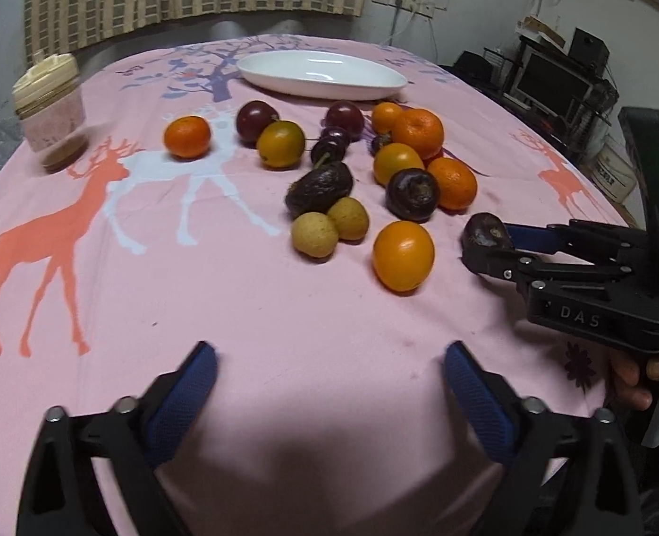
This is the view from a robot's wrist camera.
3D dist the surface at column 91, row 161 to the surface at column 340, row 71 ... 41.0 cm
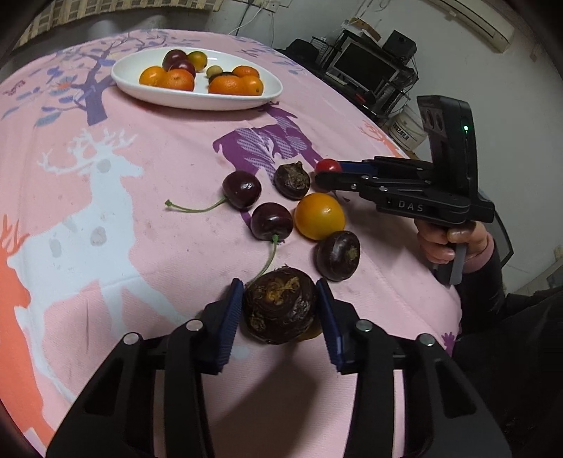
3D dist the surface at column 180, row 279 to the surface at column 432, row 303 ... 24.7 cm
